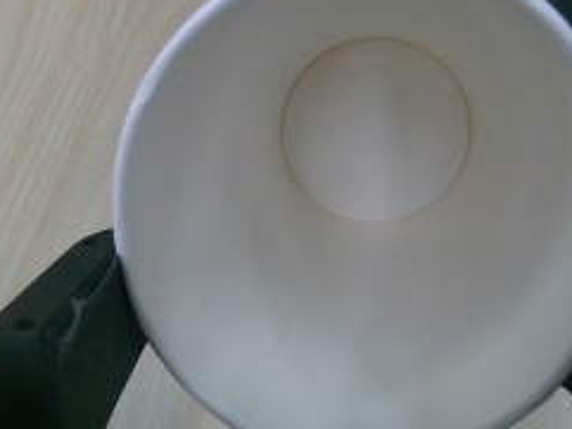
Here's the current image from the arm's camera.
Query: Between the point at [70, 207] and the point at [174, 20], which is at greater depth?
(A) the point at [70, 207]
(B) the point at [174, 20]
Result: (B) the point at [174, 20]
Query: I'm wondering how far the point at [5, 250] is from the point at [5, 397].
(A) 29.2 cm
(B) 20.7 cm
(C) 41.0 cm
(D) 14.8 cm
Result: (B) 20.7 cm
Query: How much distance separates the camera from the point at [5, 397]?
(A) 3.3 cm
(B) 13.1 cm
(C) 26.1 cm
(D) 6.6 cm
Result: (D) 6.6 cm
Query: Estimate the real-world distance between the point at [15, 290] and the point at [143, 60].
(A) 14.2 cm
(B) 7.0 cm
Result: (A) 14.2 cm
